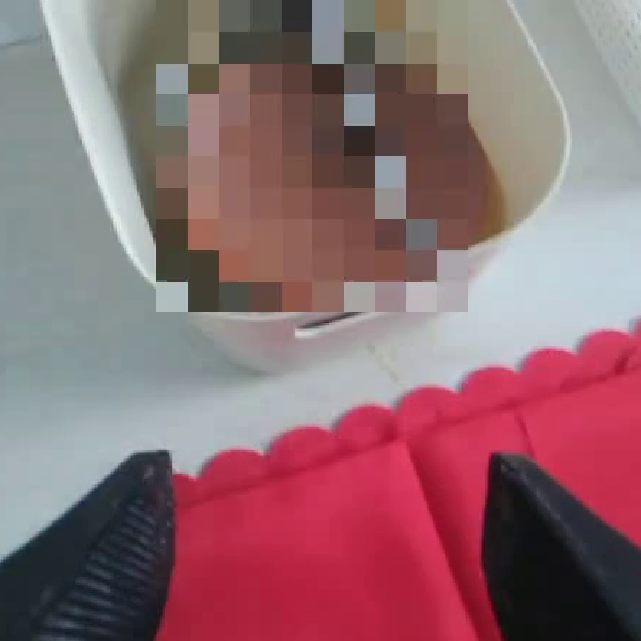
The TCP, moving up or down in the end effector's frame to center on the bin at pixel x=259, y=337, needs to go 3.2 cm down.
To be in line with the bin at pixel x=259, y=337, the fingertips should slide 2.8 cm to the left.
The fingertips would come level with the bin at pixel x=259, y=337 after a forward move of 15.1 cm.
